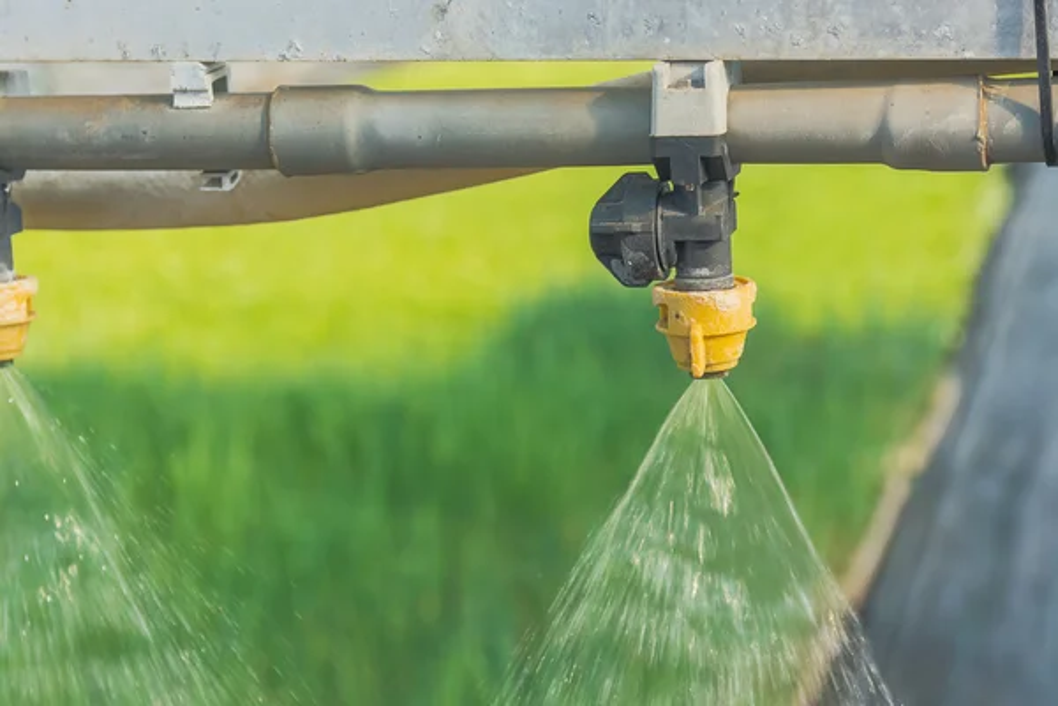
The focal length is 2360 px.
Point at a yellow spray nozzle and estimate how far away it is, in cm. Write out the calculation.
Location: (706, 325)
Opposite edges: (662, 332), (753, 318)
Apparent span = sqrt((753 - 662)^2 + (332 - 318)^2) = 92 px
True span: about 3.3 cm
Depth = focal length * true span / apparent span = 2360 * 3.3 / 92 = 84.7 cm
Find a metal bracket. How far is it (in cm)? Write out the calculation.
Location: (692, 97)
Opposite edges: (651, 127), (737, 64)
Apparent span = sqrt((737 - 651)^2 + (127 - 64)^2) = 107 px
True span: about 3.7 cm
Depth = focal length * true span / apparent span = 2360 * 3.7 / 107 = 81.6 cm
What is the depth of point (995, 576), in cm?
116.1
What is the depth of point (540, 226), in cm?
125.6
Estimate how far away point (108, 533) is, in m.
1.256
